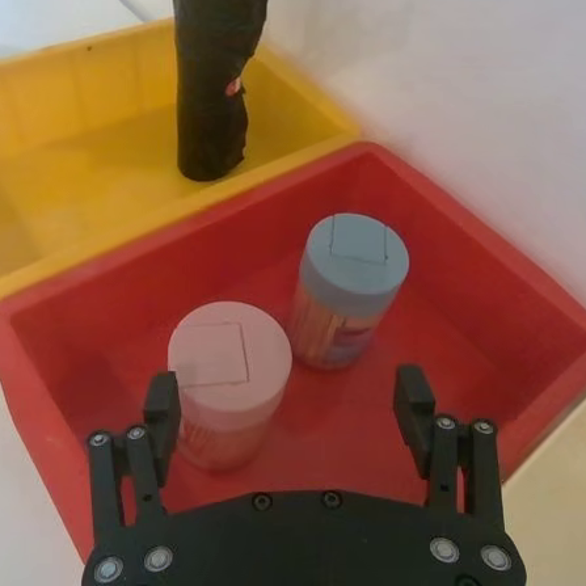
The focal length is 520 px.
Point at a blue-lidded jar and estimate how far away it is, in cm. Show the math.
Location: (354, 265)
Edge pixels: (301, 279), (389, 306)
Apparent size = √((389 − 301)² + (306 − 279)²) = 92 px
Real size ≈ 4.3 cm
Depth = focal length × real size / apparent size = 520 × 4.3 / 92 = 24.3 cm
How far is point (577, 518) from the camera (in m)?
0.26
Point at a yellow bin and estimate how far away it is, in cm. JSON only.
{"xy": [33, 160], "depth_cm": 37.3}
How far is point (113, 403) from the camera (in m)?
0.27
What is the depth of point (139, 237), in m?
0.25
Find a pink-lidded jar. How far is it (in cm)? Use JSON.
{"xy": [228, 346], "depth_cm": 20.7}
